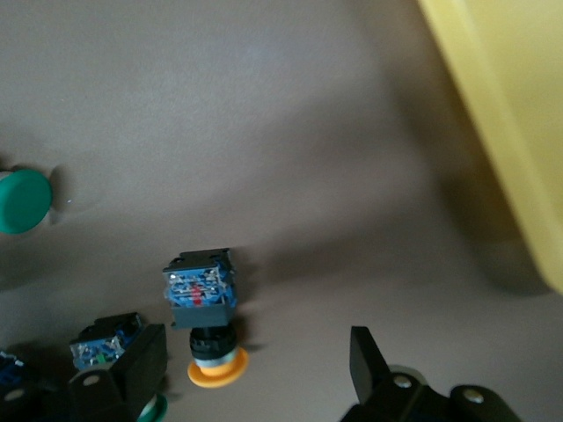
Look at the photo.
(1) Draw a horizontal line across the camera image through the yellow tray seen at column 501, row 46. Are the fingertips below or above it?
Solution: Below
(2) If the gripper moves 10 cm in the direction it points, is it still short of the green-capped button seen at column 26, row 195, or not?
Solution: No
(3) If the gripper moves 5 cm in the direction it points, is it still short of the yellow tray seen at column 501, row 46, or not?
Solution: No
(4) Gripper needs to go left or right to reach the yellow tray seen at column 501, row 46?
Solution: Right
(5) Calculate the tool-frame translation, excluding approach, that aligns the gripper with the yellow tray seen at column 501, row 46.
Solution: Right: 12.2 cm, then up: 14.3 cm
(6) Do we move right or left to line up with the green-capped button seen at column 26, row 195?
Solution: Left
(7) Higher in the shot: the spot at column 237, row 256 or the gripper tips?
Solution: The spot at column 237, row 256
